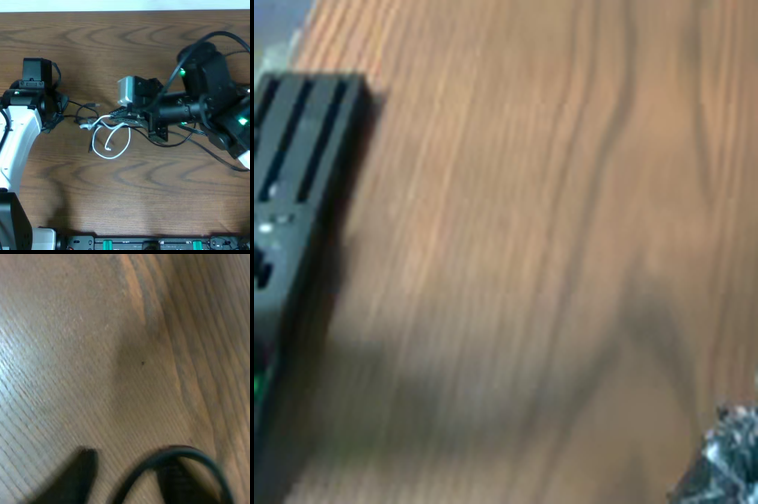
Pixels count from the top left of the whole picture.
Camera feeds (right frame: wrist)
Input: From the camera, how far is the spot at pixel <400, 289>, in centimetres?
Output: ~53.3 cm.
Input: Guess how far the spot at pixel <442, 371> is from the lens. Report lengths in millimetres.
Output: ~501 mm.
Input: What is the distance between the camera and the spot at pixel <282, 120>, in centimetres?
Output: ~58.7 cm.
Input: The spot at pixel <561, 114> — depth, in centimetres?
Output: ~58.7 cm.
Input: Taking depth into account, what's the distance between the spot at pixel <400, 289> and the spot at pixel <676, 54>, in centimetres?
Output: ~22.5 cm.
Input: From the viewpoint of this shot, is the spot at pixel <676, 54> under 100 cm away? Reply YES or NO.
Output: YES.
